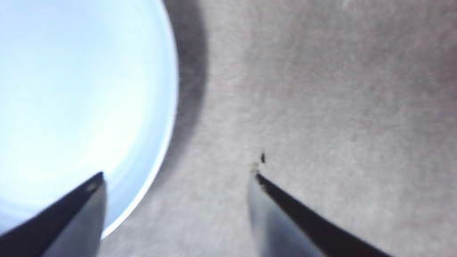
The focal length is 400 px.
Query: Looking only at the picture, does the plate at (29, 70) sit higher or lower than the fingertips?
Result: The plate at (29, 70) is higher in the picture.
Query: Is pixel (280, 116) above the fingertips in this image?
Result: Yes.
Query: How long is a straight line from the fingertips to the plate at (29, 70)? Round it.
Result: Around 0.17 m to the plate at (29, 70).
